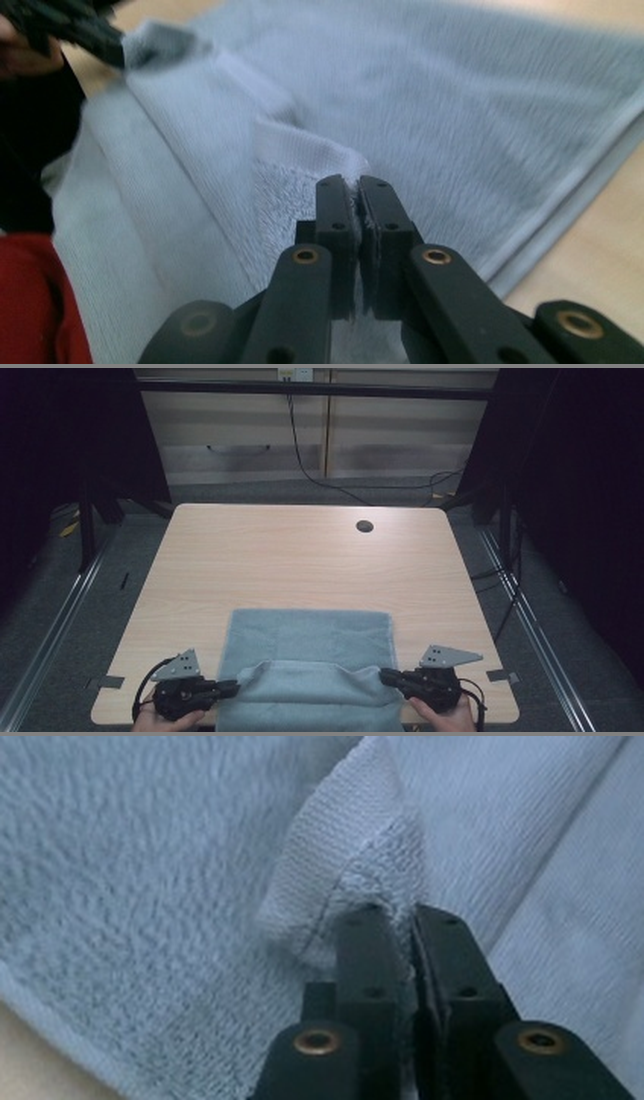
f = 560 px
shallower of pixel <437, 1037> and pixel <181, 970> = pixel <437, 1037>
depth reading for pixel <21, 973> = 10 centimetres
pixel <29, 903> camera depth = 11 centimetres
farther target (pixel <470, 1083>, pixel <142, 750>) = pixel <142, 750>
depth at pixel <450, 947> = 9 centimetres
